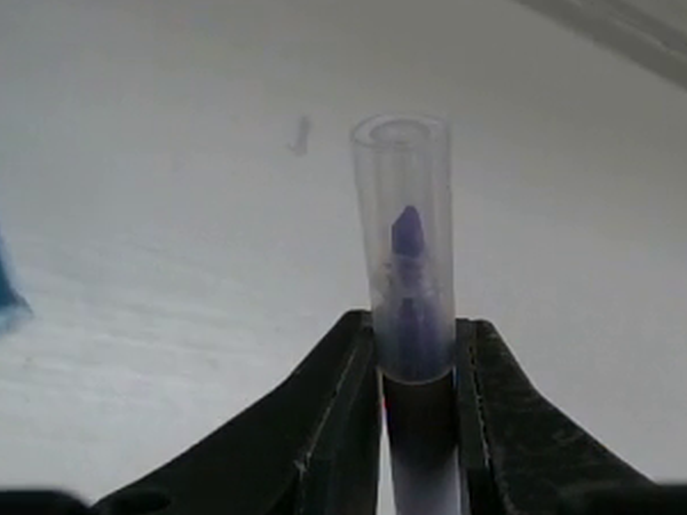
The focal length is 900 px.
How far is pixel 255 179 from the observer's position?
0.369 metres

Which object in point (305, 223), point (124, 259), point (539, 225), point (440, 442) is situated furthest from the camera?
point (539, 225)

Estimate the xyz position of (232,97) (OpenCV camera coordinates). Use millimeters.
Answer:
(-44, -65, 372)

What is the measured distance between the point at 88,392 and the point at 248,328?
0.064 meters

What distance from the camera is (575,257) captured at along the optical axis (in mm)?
458

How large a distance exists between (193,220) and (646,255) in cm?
26.5

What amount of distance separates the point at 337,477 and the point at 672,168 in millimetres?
478

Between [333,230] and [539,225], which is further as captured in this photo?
[539,225]

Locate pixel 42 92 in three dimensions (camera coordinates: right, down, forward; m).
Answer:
(-0.106, -0.059, 0.332)

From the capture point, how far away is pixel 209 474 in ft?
0.276

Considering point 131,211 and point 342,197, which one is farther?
point 342,197

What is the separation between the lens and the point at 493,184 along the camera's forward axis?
1.436 ft

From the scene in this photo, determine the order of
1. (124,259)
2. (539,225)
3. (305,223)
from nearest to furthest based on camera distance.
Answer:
(124,259) < (305,223) < (539,225)

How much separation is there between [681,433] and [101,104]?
337 mm

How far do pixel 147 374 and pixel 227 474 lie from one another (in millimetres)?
254

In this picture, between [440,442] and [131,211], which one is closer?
[440,442]

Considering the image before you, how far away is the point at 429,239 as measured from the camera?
4.91 inches

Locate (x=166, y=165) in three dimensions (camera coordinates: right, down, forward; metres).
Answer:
(-0.066, -0.035, 0.350)

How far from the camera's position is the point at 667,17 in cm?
54.6

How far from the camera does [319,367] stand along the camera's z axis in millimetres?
118

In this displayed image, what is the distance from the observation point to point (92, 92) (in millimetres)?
342

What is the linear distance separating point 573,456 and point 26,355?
0.852 feet

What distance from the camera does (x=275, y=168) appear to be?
1.230ft
